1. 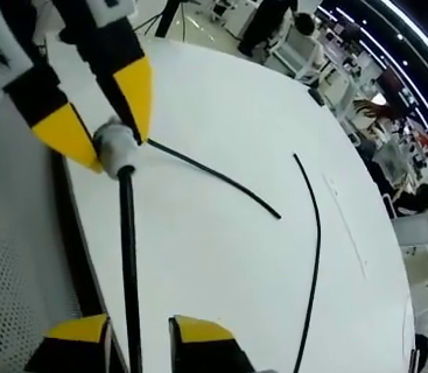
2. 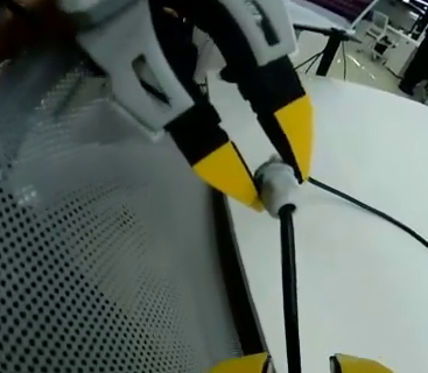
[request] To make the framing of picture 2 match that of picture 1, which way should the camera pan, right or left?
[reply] right
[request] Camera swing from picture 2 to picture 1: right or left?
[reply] right
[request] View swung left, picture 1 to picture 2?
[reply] yes
